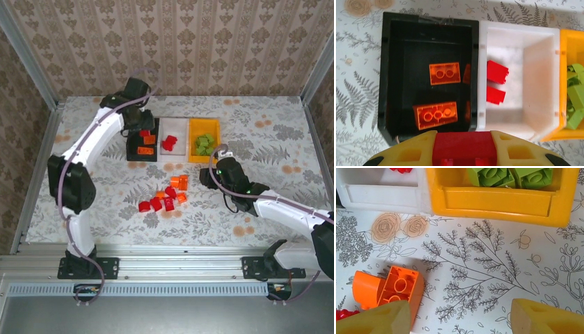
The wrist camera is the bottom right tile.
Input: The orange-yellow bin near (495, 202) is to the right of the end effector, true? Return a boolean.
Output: True
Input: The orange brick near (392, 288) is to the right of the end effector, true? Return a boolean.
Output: False
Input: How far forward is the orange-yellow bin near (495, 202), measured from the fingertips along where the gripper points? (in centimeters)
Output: 10.4 cm
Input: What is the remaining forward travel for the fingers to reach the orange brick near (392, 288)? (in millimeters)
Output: 93 mm
